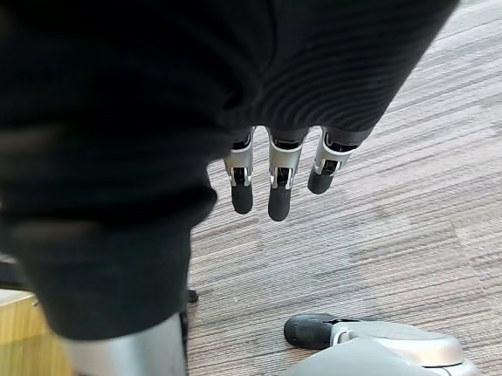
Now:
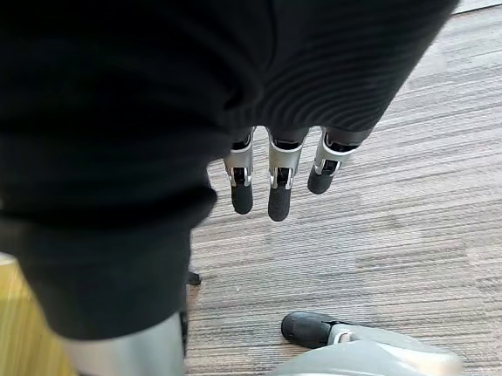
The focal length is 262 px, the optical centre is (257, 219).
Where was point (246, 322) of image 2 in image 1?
[249, 332]
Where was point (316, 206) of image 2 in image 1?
[303, 206]
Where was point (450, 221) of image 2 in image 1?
[436, 204]
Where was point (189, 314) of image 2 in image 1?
[190, 332]
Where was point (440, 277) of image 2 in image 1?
[434, 261]
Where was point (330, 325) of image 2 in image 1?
[331, 325]
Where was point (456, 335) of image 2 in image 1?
[457, 317]
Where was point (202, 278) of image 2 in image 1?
[199, 294]
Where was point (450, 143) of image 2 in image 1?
[425, 128]
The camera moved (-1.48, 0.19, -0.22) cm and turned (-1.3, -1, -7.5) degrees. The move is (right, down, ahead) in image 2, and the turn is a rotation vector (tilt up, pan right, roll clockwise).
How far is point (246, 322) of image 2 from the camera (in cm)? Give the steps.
Match in image 1: (249, 332)
Lens distortion: small
Without the rotation = (249, 332) rotated by (1.3, 1, 7.5) degrees = (239, 323)
Disparity in x = 239 − 246 = -7 px, too small to triangulate
Depth ≈ 55.2 cm
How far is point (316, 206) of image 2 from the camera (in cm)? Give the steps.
Match in image 1: (303, 206)
Lens distortion: small
Without the rotation = (303, 206) rotated by (1.3, 1, 7.5) degrees = (309, 206)
Disparity in x = 309 − 316 = -7 px, too small to triangulate
Depth ≈ 58.5 cm
